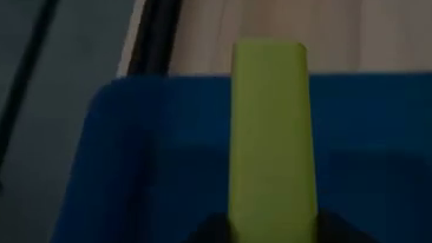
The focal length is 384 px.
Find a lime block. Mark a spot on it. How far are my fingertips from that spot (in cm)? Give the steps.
Where the fingertips would meet: pixel (272, 231), depth ≈ 11.0 cm
Lime block: pixel (270, 150), depth ≈ 10.5 cm
Forward = object depth - fingertip depth = 10.5 - 11.0 = -0.5 cm
Right of the fingertips ≈ -0.1 cm
Down from the fingertips ≈ -2.3 cm
Distance = √(forward² + right² + down²) = √((-0.5)² + (-0.1)² + (-2.3)²) = 2.4 cm
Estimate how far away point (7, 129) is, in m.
1.348
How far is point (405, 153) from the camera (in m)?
0.207
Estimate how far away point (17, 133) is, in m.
1.333
